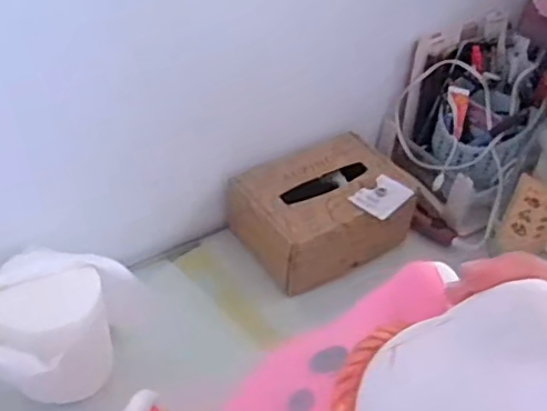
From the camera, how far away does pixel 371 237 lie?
0.725 meters

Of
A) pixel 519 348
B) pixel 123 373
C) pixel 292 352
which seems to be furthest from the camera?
pixel 123 373

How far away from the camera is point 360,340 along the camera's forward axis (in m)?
0.291

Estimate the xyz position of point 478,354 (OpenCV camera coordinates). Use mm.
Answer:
(78, 57, 246)

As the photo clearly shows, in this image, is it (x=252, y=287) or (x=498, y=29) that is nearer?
(x=252, y=287)

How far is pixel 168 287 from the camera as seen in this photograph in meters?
0.710

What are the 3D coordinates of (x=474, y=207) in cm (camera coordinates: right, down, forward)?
(24.9, 0.2, 79.7)

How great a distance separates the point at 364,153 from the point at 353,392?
20.64 inches

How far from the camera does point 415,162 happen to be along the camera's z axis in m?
0.813

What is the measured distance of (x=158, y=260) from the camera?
2.462 feet

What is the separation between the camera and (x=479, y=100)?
2.569 feet

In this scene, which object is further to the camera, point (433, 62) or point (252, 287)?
point (433, 62)

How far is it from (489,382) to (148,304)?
52.0cm

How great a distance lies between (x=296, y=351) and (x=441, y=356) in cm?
8.1

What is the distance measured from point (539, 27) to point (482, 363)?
73.6 cm

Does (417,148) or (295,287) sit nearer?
(295,287)

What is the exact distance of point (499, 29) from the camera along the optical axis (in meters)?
0.801

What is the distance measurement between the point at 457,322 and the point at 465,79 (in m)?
0.604

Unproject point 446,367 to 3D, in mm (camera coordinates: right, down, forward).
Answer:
(67, 63, 249)

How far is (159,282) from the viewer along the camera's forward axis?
71.1 cm

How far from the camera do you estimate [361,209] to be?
69.5cm

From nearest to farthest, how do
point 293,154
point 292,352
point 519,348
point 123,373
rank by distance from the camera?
point 519,348, point 292,352, point 123,373, point 293,154

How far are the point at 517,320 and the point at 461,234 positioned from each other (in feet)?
1.892
